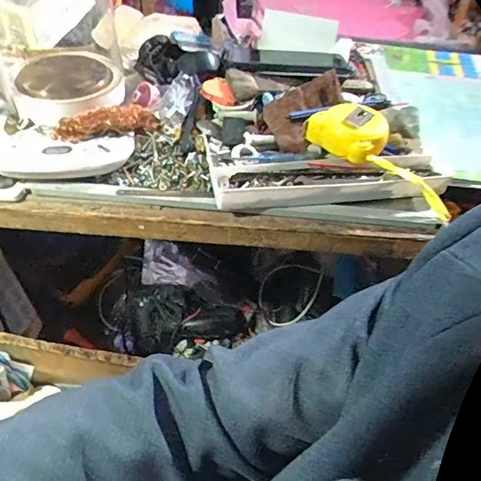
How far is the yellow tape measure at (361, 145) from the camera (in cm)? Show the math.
Edge pixels: (305, 128), (450, 215)
Actual size ≈ 19.2 cm
Size in pixels = √((450 − 305)² + (215 − 128)²) = 169 px
Focal length ≈ 470 px
Depth = focal length × actual size / size in pixels = 470 × 19.2 / 169 = 53.4 cm
